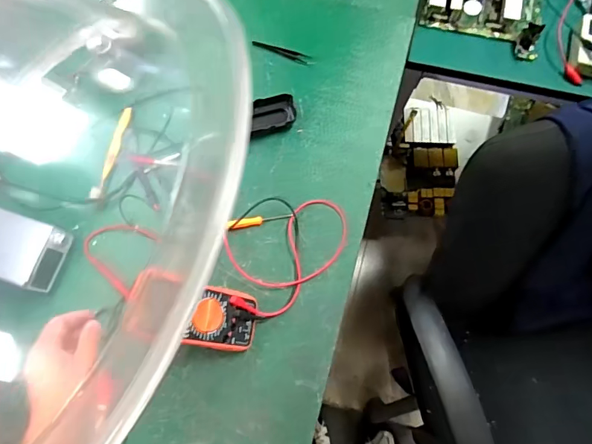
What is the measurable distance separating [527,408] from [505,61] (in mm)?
661

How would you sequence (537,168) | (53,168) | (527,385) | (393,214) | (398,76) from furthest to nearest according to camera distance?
(393,214) > (527,385) > (398,76) > (53,168) > (537,168)

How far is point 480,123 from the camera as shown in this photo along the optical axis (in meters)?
1.303

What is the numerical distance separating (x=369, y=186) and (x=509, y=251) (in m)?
0.224

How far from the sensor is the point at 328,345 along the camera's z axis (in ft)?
1.983

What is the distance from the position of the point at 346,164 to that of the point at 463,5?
0.337m

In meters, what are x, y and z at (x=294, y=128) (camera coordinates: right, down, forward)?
(-0.004, -0.154, 0.702)

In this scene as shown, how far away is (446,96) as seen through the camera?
1571mm

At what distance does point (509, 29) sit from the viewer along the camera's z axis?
0.750 meters

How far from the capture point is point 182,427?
57.8 cm

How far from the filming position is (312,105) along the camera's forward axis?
714 millimetres

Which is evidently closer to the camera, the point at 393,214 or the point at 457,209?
the point at 457,209

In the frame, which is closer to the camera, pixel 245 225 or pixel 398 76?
pixel 245 225

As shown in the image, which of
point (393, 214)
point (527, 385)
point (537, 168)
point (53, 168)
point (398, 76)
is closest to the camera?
point (537, 168)

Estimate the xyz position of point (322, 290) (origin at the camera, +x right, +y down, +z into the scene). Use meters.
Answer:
(0.038, 0.101, 0.631)

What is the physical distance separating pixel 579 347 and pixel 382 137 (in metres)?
0.561

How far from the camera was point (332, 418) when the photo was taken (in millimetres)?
1286

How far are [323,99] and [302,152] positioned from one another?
0.332 feet

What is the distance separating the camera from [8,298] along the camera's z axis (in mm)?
617

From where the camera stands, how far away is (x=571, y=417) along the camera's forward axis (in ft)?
2.820

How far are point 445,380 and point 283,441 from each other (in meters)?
0.271

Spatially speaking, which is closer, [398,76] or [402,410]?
[398,76]

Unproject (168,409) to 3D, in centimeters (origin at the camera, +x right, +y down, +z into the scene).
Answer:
(-17.9, 26.2, 58.1)
